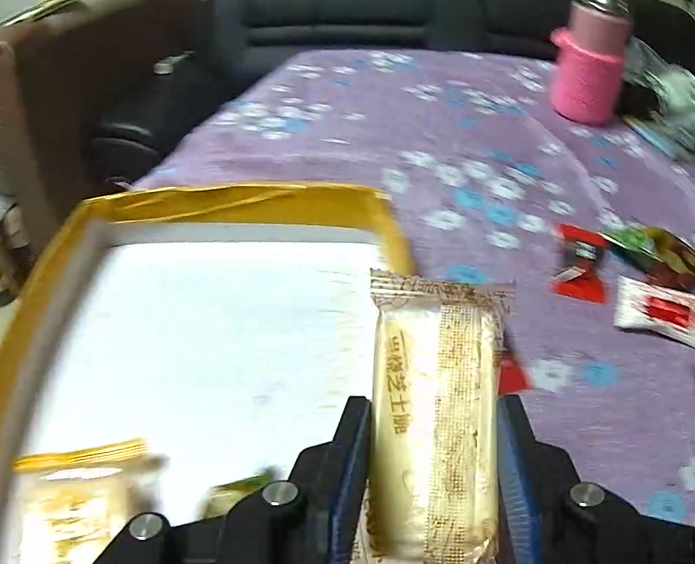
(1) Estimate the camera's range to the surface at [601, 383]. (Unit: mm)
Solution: 217 millimetres
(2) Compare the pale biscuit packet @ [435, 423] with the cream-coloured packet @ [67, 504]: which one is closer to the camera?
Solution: The pale biscuit packet
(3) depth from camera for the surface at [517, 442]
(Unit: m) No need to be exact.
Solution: 0.09 metres
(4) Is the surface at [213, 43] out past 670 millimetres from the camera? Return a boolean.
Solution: True
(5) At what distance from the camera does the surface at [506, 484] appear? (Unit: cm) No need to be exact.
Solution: 9 centimetres
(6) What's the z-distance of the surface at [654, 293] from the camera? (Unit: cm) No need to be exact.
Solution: 24 centimetres
